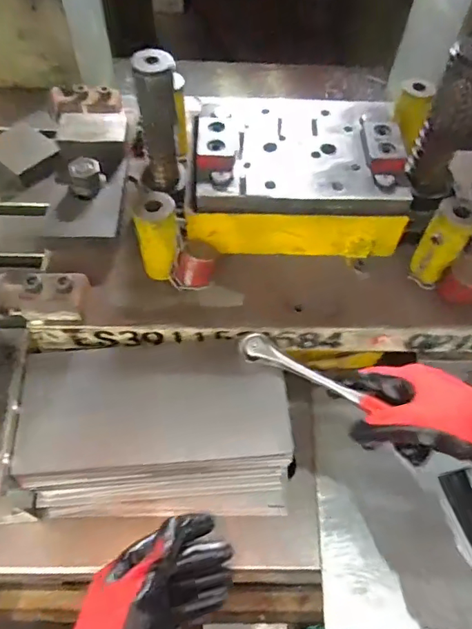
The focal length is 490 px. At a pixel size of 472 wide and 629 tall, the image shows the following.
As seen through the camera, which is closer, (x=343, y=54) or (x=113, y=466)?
(x=113, y=466)

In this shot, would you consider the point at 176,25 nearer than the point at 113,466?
No

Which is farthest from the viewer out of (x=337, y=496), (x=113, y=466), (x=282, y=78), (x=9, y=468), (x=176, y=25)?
(x=176, y=25)

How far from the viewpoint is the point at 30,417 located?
1.563 feet

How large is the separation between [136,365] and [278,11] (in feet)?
7.313

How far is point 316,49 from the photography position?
2259 millimetres

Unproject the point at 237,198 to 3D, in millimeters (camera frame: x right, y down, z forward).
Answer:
(1, -118, 504)

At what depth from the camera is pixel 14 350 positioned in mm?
499

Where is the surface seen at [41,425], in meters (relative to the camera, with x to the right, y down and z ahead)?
(-0.190, 0.108, 0.481)

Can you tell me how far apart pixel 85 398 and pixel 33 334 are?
0.295 feet

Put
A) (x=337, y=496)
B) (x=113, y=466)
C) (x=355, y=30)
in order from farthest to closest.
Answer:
(x=355, y=30), (x=337, y=496), (x=113, y=466)

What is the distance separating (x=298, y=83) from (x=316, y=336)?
1039 millimetres

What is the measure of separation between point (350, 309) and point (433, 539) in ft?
0.873

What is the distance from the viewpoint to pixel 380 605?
506mm

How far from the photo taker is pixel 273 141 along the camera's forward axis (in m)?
0.545

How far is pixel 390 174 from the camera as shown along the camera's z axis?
0.521m

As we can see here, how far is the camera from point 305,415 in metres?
0.600

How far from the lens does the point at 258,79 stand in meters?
1.304

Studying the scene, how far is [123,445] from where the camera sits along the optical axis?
0.511 meters

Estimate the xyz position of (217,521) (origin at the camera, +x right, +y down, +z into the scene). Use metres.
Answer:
(-0.022, 0.236, 0.561)

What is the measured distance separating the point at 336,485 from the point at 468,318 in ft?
0.779

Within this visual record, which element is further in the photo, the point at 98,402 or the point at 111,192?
the point at 111,192

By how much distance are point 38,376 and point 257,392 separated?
0.218m
